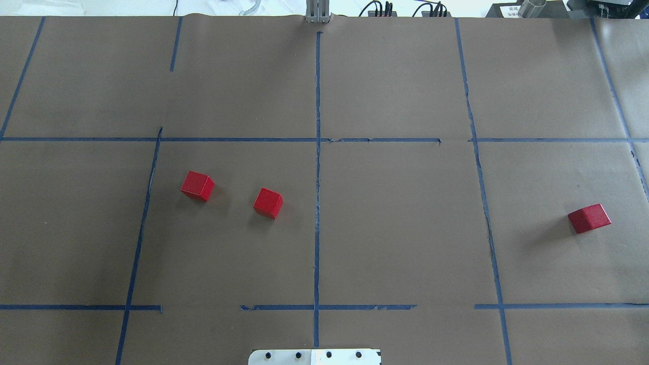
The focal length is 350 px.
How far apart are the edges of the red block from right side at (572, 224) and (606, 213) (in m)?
0.071
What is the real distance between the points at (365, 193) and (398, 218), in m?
0.096
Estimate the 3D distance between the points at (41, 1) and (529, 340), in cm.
170.1
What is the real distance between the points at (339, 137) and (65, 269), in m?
0.692
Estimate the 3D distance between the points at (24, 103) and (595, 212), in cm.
142.3
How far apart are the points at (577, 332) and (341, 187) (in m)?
0.587
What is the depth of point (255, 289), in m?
0.768
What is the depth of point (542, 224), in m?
0.825
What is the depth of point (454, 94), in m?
0.953
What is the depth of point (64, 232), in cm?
81.0
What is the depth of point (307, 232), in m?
0.815
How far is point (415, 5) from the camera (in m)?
1.188
